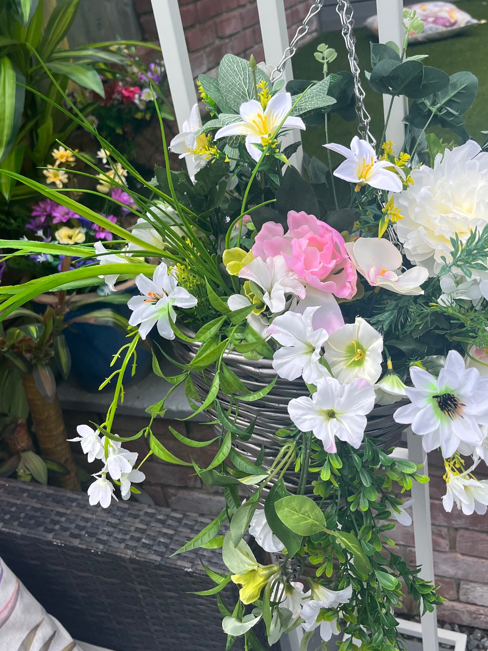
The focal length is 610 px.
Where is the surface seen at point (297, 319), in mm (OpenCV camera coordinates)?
(40, -5, 453)

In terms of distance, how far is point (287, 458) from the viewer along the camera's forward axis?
57 centimetres

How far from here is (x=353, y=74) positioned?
0.57 m

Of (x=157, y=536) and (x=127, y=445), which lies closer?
(x=157, y=536)

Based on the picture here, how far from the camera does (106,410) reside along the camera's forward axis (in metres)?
1.58

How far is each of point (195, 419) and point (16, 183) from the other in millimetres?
648

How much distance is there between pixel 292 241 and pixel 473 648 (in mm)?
1421

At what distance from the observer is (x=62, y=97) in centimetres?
141

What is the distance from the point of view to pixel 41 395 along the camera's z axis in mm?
1405

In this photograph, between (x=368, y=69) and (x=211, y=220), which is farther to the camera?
(x=368, y=69)

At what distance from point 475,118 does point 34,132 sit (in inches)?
41.2

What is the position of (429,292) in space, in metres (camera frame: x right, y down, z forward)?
(0.16, -0.03, 0.53)

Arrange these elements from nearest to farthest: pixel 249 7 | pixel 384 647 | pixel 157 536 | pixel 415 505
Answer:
pixel 384 647
pixel 415 505
pixel 157 536
pixel 249 7

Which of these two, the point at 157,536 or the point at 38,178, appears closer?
the point at 157,536

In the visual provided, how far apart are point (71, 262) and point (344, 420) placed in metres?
0.98

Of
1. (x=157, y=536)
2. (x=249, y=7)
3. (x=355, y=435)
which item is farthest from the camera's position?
(x=249, y=7)

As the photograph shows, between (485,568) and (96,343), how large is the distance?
1041mm

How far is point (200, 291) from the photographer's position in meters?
0.58

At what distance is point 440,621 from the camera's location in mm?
1551

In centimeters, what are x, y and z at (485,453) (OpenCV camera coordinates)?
(20, 11, 51)

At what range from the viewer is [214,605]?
1002mm

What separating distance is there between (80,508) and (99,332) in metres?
0.49

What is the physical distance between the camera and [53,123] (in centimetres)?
141
